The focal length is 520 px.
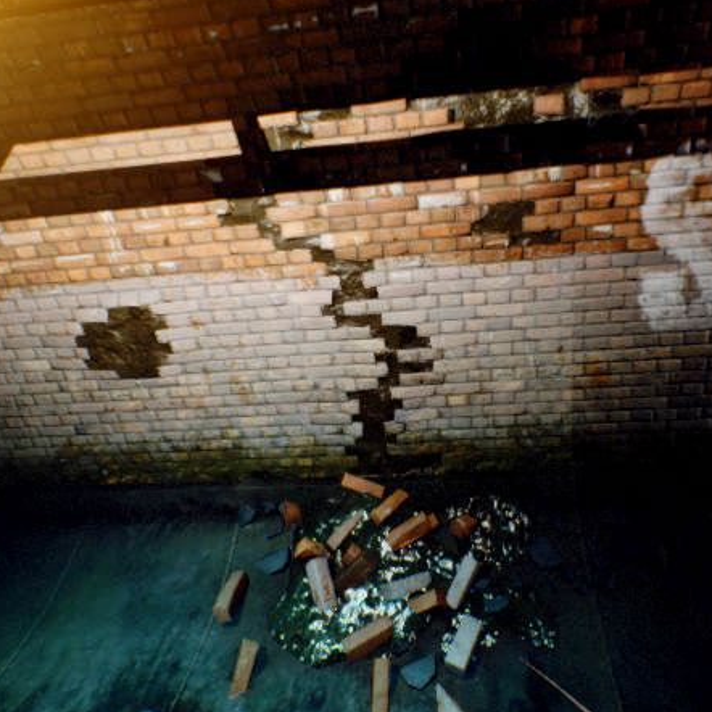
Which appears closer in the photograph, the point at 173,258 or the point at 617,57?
the point at 617,57

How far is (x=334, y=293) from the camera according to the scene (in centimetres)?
345

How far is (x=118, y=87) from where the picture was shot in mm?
3018

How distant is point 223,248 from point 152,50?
1.15m

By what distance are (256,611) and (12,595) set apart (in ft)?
6.20

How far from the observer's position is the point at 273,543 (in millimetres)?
3952

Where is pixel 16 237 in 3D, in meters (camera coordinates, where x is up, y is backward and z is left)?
(0.80, -3.71, 2.22)

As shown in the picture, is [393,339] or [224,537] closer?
[393,339]

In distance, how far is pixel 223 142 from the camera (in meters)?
3.12

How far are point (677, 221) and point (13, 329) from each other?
4550 mm

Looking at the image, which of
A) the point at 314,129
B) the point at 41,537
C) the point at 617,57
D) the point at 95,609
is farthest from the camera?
the point at 41,537

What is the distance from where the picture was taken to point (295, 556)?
3689 mm

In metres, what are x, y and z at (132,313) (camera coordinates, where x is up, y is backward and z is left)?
(0.30, -3.72, 1.49)

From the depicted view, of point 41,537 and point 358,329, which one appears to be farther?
point 41,537

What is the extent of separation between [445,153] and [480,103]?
0.33 meters

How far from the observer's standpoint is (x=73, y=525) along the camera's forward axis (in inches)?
175

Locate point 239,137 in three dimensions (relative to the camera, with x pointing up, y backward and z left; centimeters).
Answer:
(129, -308, 67)

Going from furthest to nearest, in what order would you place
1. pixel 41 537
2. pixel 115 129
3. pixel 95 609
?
pixel 41 537 > pixel 95 609 > pixel 115 129

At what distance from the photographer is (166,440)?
166 inches

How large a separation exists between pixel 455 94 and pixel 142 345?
2.67m

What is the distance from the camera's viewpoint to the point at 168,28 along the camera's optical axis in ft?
8.99

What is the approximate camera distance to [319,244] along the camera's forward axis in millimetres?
3317

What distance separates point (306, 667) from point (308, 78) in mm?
3422
